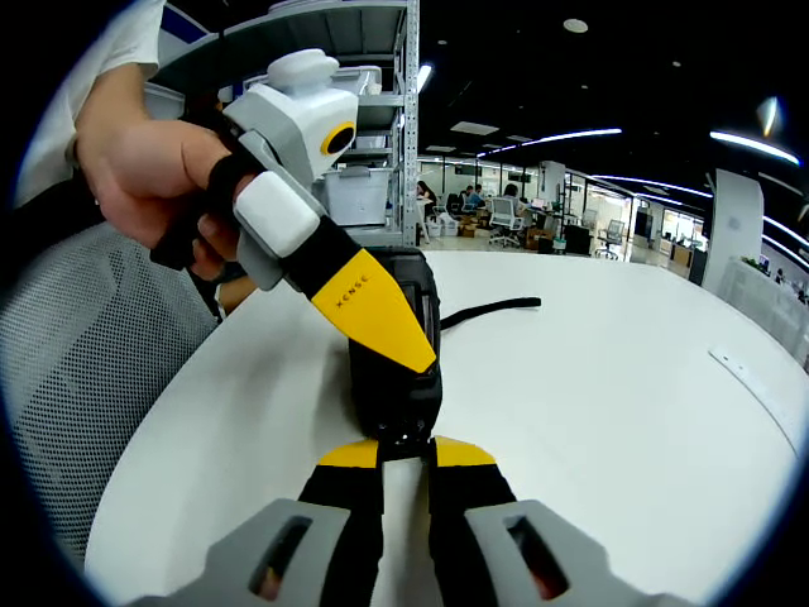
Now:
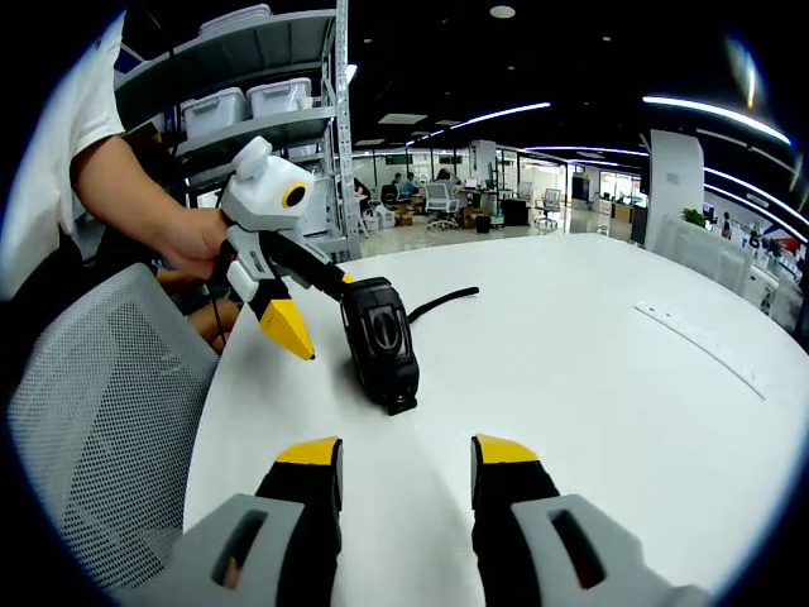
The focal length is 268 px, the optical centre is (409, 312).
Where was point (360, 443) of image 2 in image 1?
hidden
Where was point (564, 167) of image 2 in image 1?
[629, 200]
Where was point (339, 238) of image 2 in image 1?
[395, 232]
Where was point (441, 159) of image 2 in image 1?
[510, 176]
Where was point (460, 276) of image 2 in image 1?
[515, 285]
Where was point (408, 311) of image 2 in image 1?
[447, 310]
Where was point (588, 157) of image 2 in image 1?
[654, 192]
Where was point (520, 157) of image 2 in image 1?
[587, 184]
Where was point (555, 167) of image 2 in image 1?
[621, 199]
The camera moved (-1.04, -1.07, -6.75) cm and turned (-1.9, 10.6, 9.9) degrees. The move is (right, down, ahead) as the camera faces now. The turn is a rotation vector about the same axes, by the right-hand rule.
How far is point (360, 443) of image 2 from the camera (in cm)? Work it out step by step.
In image 1: hidden, so can't triangulate
Depth ~ 17.2 cm
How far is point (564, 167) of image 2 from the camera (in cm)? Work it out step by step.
In image 1: (629, 200)
Lens distortion: too large to triangulate
Depth ~ 504.8 cm
